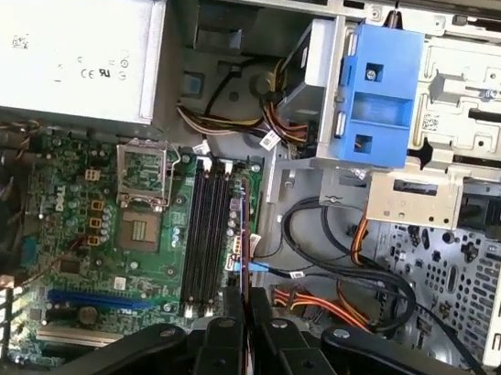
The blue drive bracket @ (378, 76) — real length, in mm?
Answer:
81 mm
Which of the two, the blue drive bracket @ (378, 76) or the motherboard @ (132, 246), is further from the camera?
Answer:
the motherboard
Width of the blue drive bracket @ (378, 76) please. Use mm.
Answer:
45 mm
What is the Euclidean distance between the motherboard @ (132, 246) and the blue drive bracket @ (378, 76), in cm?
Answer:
27.2 cm
